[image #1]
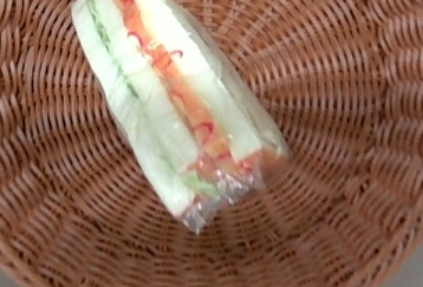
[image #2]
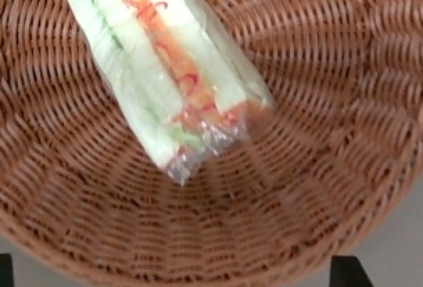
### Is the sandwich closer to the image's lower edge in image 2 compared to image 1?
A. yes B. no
B

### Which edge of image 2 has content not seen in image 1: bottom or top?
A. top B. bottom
B

